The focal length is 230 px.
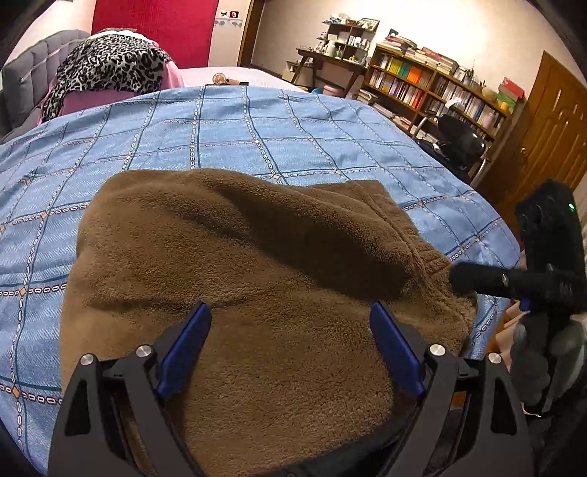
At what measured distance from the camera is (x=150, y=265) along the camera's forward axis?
0.113 m

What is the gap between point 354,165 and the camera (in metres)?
0.441

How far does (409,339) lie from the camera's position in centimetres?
7.2

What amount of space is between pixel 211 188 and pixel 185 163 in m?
0.234

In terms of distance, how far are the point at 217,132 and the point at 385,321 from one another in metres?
0.464

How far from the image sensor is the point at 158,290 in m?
0.108

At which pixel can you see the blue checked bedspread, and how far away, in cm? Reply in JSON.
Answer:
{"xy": [183, 120], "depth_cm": 42.2}

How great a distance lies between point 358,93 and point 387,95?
0.391 metres

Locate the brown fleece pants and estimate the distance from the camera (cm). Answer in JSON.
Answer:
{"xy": [238, 257], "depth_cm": 13.9}

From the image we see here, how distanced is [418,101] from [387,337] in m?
2.512

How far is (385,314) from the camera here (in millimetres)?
90

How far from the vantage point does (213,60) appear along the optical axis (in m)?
2.476

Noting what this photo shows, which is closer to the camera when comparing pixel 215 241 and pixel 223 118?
pixel 215 241

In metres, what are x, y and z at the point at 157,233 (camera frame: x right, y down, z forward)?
(-0.083, -0.005, 0.124)

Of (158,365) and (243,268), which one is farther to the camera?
(243,268)

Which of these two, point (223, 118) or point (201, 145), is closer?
point (201, 145)

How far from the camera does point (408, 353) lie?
0.065 m

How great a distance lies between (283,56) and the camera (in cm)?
333.8

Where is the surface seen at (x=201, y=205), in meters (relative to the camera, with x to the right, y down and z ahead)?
(-0.058, -0.024, 0.139)
